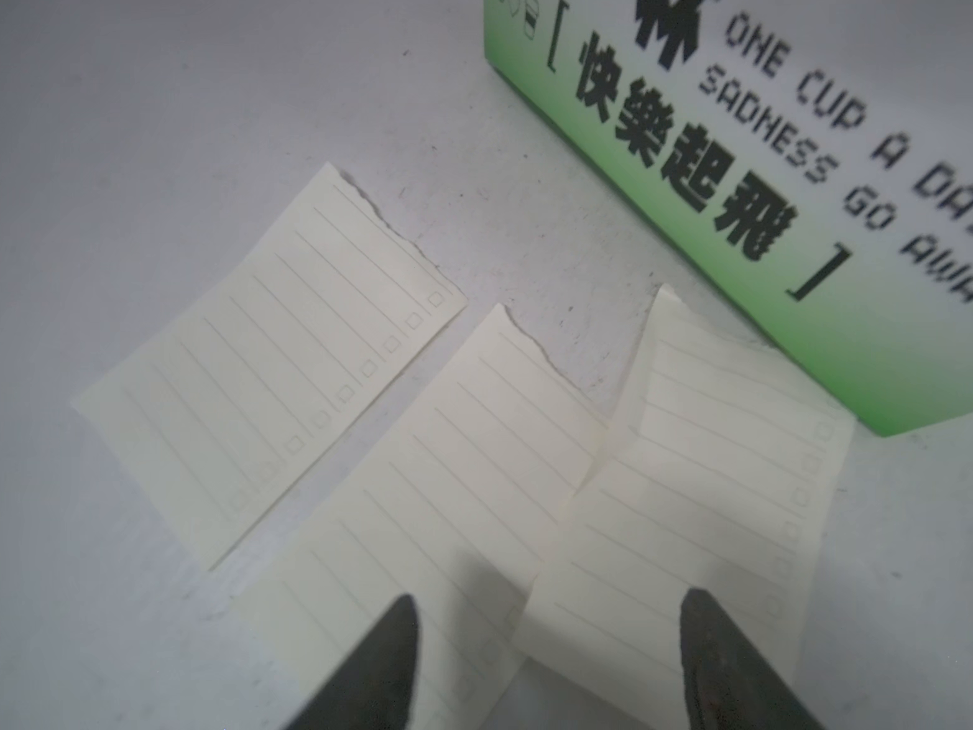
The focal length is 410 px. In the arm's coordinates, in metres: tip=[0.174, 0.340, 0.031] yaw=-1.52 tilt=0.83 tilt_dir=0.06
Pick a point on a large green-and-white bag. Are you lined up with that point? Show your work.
Large green-and-white bag: pixel (806, 177)
Where the gripper would land if lowered vertically: (545, 601)
Offset right in the picture: about 0.065 m
Offset up in the picture: about 0.093 m
Picture right, in the arm's axes = (cos(yaw), sin(yaw)) = (cos(-1.52), sin(-1.52)) = (0.051, -0.999)
Picture up, in the arm's axes = (-sin(yaw), cos(yaw)) = (0.999, 0.051)
Move = offset right * picture right + offset up * picture up = 0.065 * (0.051, -0.999) + 0.093 * (0.999, 0.051) = (0.096, -0.060) m
Target = tip + move = (0.174, 0.340) + (0.096, -0.060) = (0.270, 0.280) m
Length of the move = sqrt(0.096^2 + (-0.060)^2) = 0.113 m
Lined up (within 0.02 m)? 0.113 >= 0.02, so no
